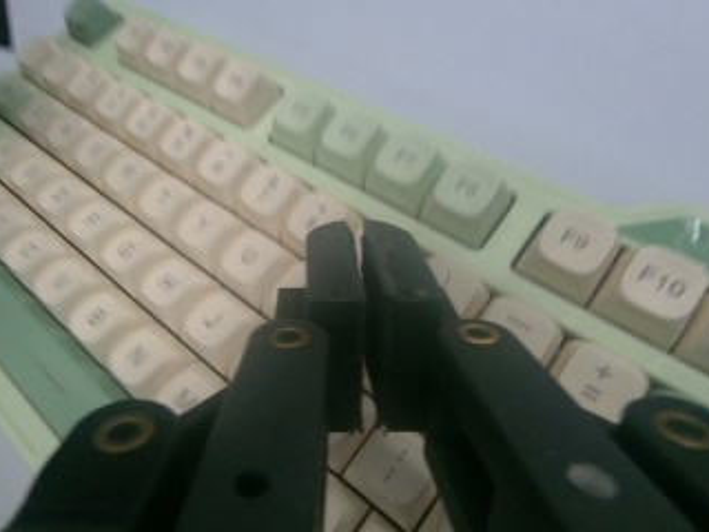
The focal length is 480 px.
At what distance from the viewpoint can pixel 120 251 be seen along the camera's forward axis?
135 mm

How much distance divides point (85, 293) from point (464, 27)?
7.52 inches

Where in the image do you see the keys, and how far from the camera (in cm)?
[185,200], 14.1 cm

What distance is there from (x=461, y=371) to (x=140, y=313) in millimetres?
96

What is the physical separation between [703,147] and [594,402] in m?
0.122

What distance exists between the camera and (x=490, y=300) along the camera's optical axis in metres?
0.119

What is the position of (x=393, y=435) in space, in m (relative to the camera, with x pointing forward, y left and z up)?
(0.103, -0.008, -0.036)

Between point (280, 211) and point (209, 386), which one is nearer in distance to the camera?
point (209, 386)

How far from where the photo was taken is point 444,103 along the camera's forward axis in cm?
19.6

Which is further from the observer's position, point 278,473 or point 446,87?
point 446,87

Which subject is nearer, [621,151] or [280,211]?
[280,211]

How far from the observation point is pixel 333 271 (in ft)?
0.276

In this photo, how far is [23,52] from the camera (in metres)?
0.186

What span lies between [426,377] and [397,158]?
0.233 ft

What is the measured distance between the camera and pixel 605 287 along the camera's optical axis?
0.365ft

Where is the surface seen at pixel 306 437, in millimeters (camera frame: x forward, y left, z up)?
(54, 5, -19)

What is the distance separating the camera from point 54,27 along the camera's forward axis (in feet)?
0.851

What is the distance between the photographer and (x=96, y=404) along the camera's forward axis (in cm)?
11.5
